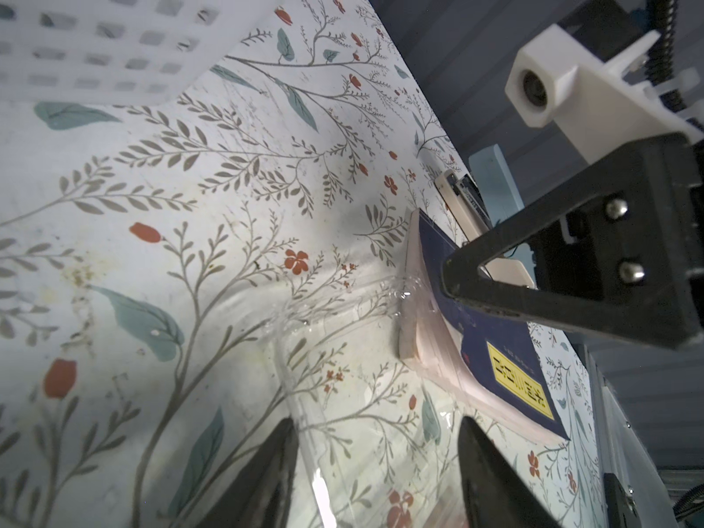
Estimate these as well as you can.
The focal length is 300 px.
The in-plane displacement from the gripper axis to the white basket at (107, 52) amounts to 3.2 inches left and 4.0 inches up.
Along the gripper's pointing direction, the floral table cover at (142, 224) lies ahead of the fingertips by 1.7 inches.
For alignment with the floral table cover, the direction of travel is left.
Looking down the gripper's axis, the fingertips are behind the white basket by 1.7 inches.
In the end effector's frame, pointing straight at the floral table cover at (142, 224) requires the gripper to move up.
